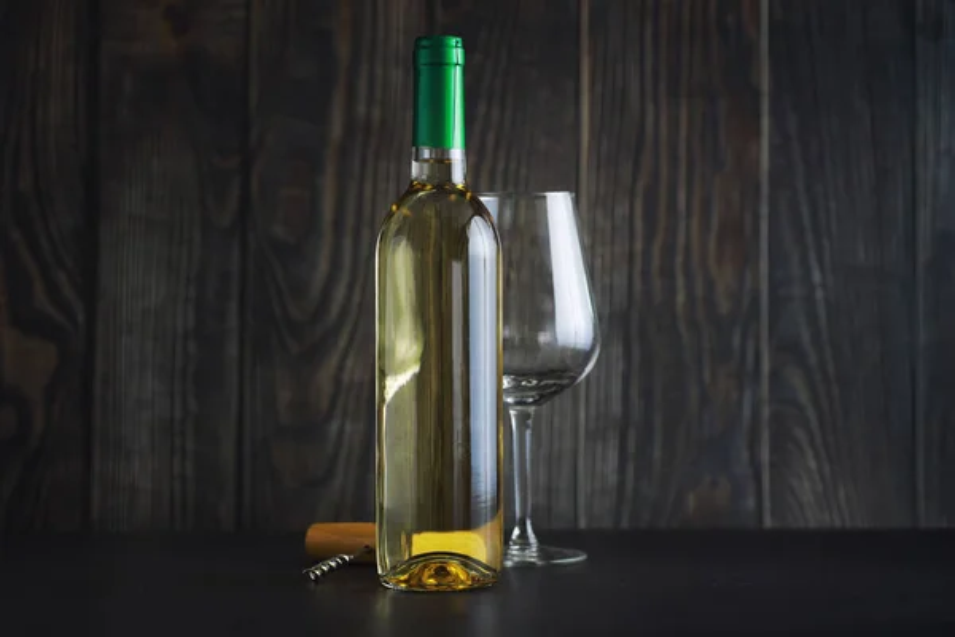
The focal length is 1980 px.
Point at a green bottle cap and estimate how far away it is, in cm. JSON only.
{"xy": [440, 91], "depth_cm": 110.9}
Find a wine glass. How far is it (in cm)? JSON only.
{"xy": [540, 335], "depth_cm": 121.5}
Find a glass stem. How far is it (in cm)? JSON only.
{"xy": [522, 480], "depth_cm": 125.5}
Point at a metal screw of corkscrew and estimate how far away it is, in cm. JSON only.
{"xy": [333, 564], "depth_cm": 117.3}
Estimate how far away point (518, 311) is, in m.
1.22
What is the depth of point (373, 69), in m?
1.52
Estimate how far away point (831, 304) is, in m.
1.54
